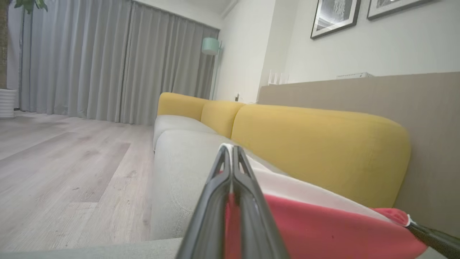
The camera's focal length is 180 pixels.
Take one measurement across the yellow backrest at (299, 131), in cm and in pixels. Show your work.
True size ≈ 110.1 cm
Endpoints: (240, 108), (404, 173)
Size in pixels = √((404 − 240)² + (173 − 108)²) = 176 px
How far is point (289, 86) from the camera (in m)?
1.436
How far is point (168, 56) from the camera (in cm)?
322.8
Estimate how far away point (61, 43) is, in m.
2.593
